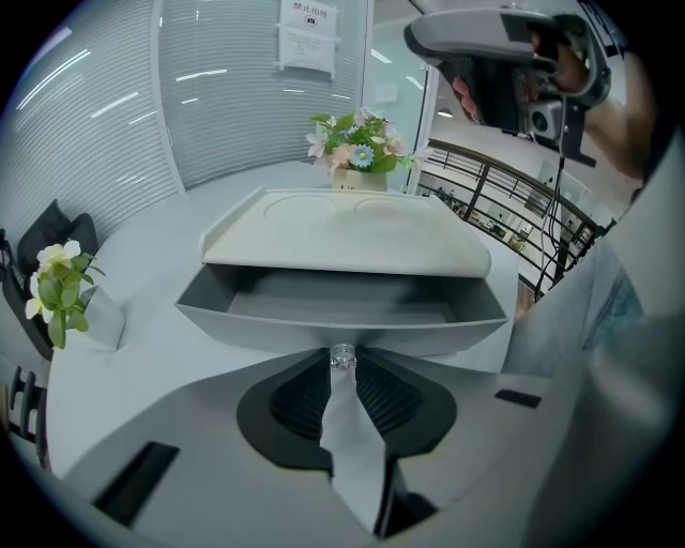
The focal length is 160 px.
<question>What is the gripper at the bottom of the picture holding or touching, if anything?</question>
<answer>A small clear knob</answer>
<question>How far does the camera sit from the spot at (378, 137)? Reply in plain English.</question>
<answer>Close to 224 millimetres.</answer>
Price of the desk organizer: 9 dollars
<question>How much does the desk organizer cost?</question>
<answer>9 dollars</answer>
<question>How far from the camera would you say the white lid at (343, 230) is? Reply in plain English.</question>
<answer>Its depth is about 139 millimetres.</answer>
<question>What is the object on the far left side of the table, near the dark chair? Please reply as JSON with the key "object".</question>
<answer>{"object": "potted plant with pale flowers"}</answer>
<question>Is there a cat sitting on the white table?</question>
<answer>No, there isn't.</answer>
